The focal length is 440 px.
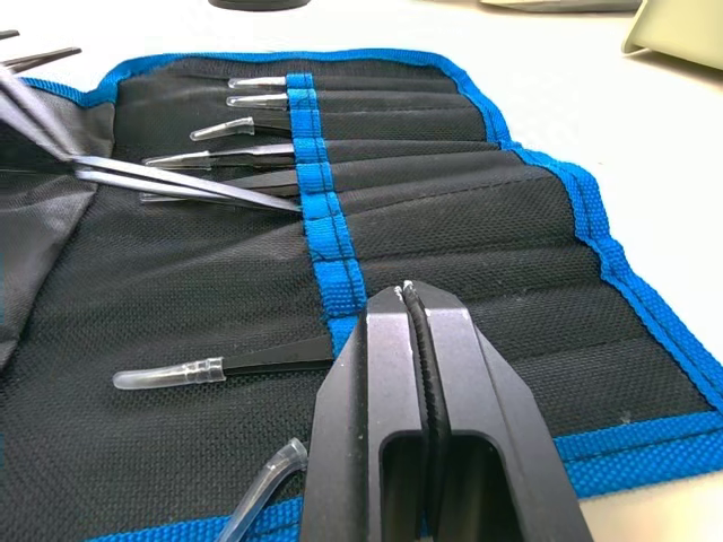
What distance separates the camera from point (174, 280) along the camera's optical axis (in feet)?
0.414

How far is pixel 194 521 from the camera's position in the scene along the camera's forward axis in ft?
0.287

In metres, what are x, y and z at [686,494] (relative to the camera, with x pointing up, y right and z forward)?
(-0.048, 0.069, 0.093)

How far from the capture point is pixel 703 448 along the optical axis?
0.097 meters

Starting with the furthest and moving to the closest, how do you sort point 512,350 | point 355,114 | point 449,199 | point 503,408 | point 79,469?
point 355,114 > point 449,199 > point 512,350 > point 79,469 > point 503,408

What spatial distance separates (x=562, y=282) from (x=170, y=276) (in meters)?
0.114

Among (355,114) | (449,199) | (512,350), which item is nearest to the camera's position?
(512,350)

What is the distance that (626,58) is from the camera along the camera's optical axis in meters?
0.262

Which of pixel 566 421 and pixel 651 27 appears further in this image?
pixel 651 27

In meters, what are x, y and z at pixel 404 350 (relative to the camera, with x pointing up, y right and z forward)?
(-0.013, 0.007, 0.070)

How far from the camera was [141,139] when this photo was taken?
0.182 m

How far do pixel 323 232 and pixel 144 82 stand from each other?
131 millimetres

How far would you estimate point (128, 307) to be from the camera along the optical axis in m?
0.122

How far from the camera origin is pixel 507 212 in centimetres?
14.1

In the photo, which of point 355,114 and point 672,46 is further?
point 672,46

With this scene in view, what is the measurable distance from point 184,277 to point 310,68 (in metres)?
0.145

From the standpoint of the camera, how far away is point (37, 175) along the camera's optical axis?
15.2 cm

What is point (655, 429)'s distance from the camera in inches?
3.92

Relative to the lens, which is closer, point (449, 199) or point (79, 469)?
point (79, 469)

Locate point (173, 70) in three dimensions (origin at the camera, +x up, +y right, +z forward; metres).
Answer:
(0.096, -0.090, 0.212)

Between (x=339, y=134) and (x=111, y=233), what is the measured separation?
0.311 ft

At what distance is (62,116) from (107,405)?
125 mm

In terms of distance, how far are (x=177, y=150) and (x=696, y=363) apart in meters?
0.186
